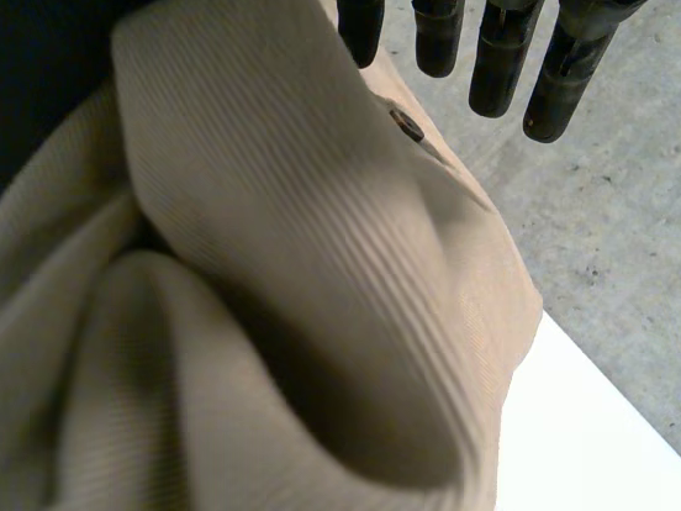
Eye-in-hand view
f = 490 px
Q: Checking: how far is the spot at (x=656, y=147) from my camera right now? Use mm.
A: 576 millimeters or so.
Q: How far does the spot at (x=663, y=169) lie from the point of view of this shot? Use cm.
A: It's 57.3 centimeters away.
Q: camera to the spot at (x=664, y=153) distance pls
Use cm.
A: Approximately 57.2 centimeters.
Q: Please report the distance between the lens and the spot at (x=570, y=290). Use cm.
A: I'd estimate 62.1 centimeters.
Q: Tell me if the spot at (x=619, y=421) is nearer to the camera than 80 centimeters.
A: Yes.
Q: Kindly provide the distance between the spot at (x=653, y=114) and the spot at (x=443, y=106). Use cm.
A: Best guess: 26.1 centimeters.
